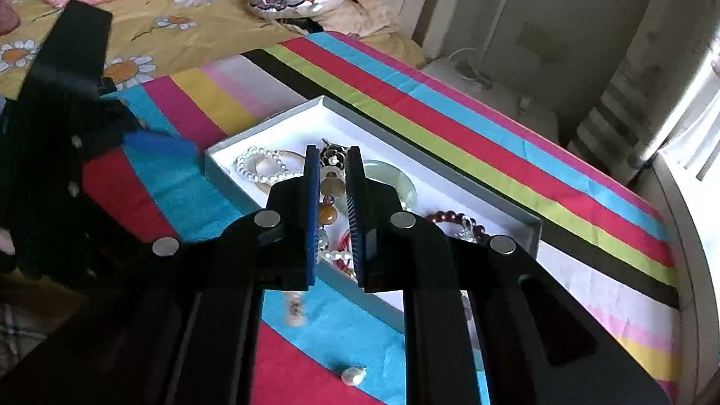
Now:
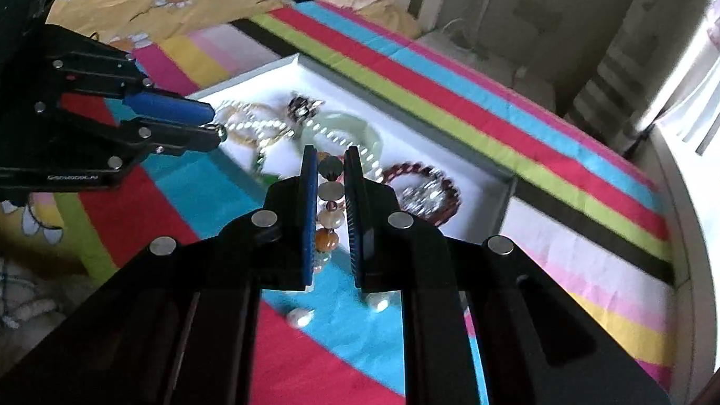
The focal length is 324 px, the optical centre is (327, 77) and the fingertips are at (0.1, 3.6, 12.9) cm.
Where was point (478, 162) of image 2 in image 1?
[507, 208]
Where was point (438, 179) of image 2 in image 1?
[470, 226]
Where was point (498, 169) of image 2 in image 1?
[526, 214]
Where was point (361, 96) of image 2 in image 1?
[389, 142]
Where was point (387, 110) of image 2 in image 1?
[417, 156]
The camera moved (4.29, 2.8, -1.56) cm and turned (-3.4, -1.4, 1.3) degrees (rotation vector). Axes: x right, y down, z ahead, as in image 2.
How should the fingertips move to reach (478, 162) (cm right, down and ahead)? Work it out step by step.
Match in image 1: (507, 208)
Lens distortion: too large to triangulate
Depth: about 29.6 cm
Right of the camera: about 15.4 cm
Down from the camera: about 8.6 cm
Offset = (right, down, depth) - fingertips = (15.4, 8.6, 29.6) - (0.1, 3.6, 12.9) = (15.3, 5.0, 16.7) cm
Between the fingers? no
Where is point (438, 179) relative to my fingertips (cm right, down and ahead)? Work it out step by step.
Match in image 1: (470, 226)
Lens distortion: too large to triangulate
Depth: about 28.1 cm
Right of the camera: about 10.4 cm
Down from the camera: about 9.6 cm
Offset = (right, down, depth) - fingertips = (10.4, 9.6, 28.1) - (0.1, 3.6, 12.9) = (10.3, 6.0, 15.2) cm
Between the fingers? no
